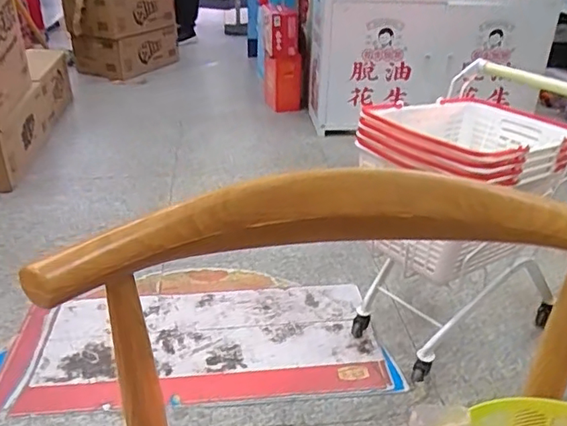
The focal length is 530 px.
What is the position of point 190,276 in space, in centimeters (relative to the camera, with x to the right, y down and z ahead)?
(-25.9, 17.7, 149.7)

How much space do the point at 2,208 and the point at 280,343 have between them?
3.490 ft

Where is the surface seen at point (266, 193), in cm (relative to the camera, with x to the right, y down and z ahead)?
(-1.3, -1.5, 42.8)

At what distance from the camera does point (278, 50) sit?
2.418m

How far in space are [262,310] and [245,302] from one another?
5.9cm

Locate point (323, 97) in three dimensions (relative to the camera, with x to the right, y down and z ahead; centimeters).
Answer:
(17.6, -51.2, 235.5)

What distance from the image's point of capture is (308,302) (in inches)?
55.72

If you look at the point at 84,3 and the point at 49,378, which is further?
the point at 84,3

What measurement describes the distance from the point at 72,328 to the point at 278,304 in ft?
1.673

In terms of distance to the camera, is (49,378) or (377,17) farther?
(377,17)

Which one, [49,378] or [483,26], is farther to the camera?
[483,26]

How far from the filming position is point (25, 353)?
1.240 m

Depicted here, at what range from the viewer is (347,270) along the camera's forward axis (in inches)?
61.05

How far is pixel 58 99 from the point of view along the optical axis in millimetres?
2418

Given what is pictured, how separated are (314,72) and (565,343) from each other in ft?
6.783

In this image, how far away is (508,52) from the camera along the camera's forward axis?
2124 millimetres

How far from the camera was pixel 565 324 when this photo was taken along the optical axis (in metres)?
0.459

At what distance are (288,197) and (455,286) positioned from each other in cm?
110.5

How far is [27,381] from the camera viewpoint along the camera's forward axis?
3.840 feet

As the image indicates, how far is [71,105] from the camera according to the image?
8.190ft

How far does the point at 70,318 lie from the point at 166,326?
0.778 feet

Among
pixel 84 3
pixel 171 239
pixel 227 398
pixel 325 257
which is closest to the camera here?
pixel 171 239

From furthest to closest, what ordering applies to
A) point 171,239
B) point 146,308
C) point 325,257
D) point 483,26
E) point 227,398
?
point 483,26 > point 325,257 > point 146,308 > point 227,398 > point 171,239
